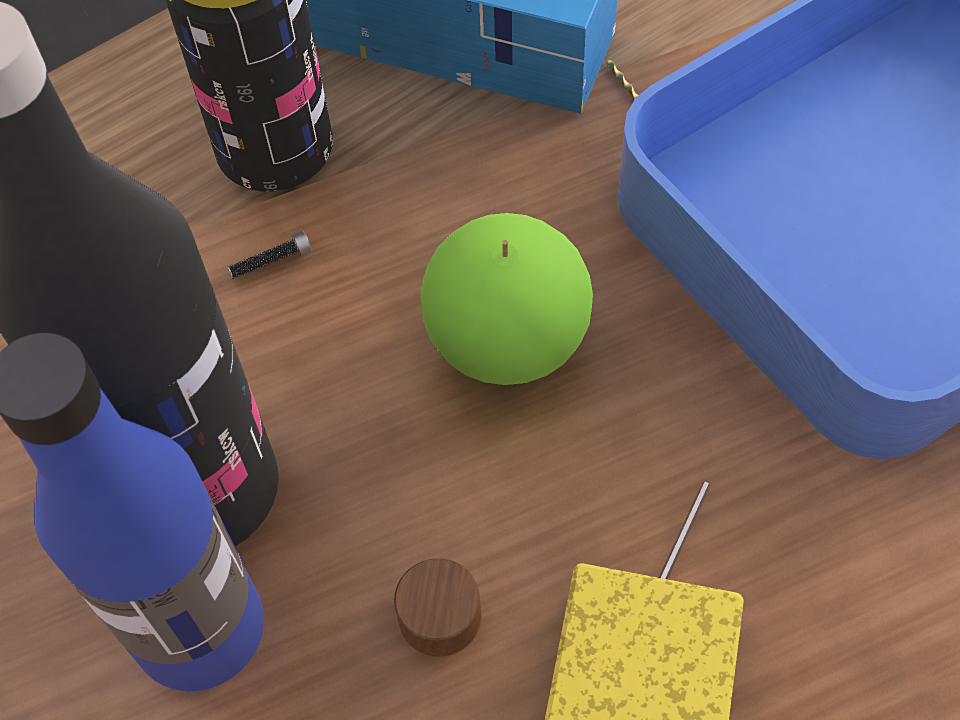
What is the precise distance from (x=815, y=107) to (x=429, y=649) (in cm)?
36.7

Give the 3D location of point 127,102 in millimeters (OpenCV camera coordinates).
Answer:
(-198, -145, 763)

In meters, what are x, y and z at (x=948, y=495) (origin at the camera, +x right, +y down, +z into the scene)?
(0.217, 0.063, 0.630)

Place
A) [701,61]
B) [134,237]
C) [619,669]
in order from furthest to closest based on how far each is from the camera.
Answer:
[701,61]
[619,669]
[134,237]

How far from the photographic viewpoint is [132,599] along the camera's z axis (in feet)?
1.619

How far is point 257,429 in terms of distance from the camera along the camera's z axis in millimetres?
594

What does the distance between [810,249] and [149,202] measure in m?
0.364

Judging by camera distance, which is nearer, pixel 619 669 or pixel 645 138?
pixel 619 669

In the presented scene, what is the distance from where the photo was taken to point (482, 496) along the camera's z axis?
25.07 inches

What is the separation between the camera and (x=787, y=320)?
616mm

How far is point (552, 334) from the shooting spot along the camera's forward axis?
24.23 inches

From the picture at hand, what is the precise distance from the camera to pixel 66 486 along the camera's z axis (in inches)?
17.40

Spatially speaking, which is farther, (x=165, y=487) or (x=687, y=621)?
(x=687, y=621)

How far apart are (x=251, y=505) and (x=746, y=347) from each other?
250mm

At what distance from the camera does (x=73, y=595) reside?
619 millimetres

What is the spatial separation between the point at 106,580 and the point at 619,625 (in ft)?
0.694

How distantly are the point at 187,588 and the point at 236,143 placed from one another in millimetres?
268

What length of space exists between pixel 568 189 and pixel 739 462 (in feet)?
0.585

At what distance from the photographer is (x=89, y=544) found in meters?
0.463

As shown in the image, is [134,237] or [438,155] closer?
[134,237]

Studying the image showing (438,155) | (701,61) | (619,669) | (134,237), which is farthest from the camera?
(438,155)

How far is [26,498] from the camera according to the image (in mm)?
643

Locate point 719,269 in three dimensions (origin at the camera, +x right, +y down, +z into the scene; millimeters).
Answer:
(114, -43, 646)
